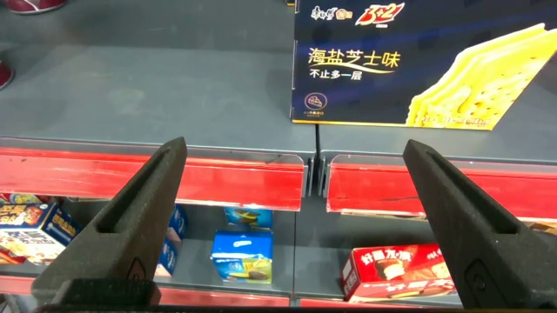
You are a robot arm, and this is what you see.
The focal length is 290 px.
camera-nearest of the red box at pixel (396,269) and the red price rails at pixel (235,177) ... the red price rails
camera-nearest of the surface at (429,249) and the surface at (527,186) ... the surface at (527,186)
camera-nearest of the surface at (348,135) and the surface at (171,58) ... the surface at (348,135)
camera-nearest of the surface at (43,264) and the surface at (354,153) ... the surface at (354,153)
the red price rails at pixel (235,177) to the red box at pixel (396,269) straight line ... 35.7 centimeters
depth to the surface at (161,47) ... 30.8 centimeters
